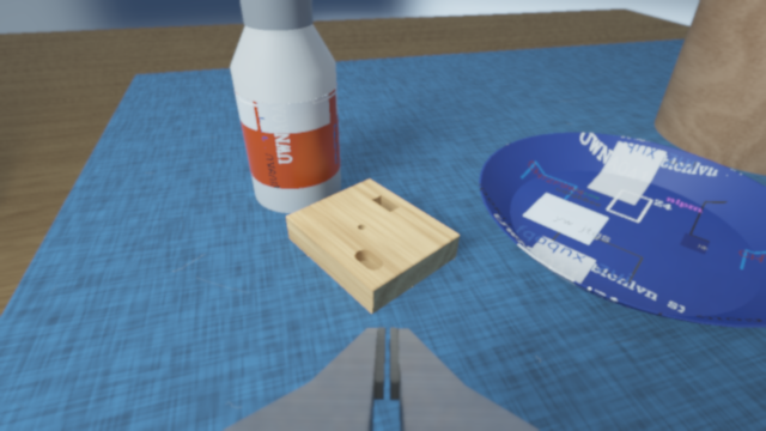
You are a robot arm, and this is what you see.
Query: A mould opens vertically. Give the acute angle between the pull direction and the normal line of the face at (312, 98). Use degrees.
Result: ~89°
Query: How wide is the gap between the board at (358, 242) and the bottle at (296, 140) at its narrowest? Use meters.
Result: ~0.01 meters
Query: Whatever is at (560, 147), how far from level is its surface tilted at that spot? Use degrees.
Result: ~43°
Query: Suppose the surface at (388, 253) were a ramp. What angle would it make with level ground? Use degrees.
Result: ~0°
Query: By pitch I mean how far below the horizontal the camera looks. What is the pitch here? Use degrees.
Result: ~37°
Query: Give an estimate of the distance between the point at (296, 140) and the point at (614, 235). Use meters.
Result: ~0.16 meters
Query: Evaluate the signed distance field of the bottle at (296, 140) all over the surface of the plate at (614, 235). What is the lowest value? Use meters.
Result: ~0.07 meters
